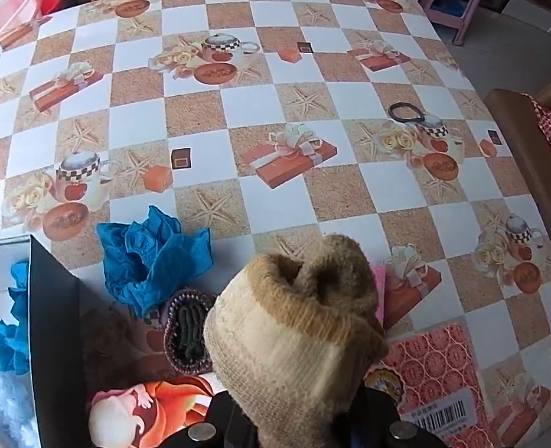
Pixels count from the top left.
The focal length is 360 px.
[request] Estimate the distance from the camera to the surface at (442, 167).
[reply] Depth: 409 millimeters.
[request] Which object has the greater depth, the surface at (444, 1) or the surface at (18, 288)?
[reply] I think the surface at (444, 1).
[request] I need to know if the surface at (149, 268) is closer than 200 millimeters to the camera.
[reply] No
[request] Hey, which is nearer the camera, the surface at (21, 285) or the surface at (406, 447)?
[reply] Closer: the surface at (406, 447)
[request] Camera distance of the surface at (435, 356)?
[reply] Depth: 161 millimeters.
